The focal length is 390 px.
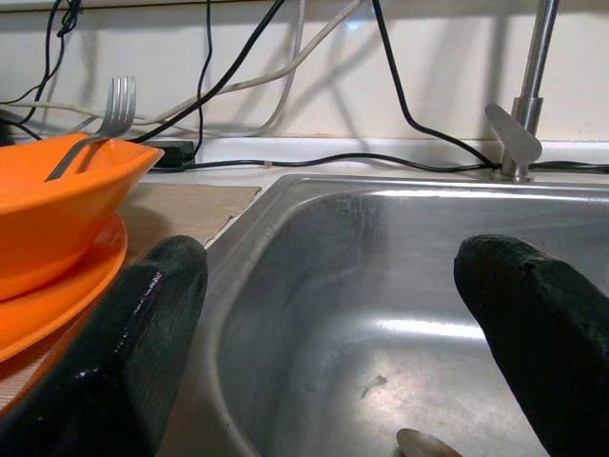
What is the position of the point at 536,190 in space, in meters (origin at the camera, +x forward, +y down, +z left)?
(0.395, -0.034, -0.242)

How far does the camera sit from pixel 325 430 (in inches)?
12.83

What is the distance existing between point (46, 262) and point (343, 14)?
348 mm

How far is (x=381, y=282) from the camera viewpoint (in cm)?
43.4

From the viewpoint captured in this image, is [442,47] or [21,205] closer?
[21,205]

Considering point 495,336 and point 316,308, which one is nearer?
point 495,336

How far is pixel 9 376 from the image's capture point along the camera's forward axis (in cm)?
13.3

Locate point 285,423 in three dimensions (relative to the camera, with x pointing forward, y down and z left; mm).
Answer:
(317, 167, 15)

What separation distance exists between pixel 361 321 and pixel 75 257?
0.31 m

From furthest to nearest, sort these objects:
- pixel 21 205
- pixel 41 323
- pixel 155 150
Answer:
pixel 155 150 > pixel 41 323 > pixel 21 205

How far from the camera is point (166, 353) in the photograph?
0.07m

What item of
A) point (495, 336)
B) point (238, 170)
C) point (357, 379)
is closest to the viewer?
point (495, 336)

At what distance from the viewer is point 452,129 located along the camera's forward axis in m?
0.48

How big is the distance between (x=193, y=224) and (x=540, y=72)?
37.4 centimetres

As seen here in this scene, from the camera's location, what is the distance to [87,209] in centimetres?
16.4

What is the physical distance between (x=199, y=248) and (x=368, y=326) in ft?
1.21

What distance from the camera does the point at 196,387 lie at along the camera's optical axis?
0.433 ft

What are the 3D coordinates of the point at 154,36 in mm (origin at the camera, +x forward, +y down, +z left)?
(490, -242, 194)

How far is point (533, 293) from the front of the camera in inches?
2.88

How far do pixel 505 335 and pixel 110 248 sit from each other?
20.2cm

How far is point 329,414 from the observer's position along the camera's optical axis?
0.34 meters

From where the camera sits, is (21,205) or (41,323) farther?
(41,323)
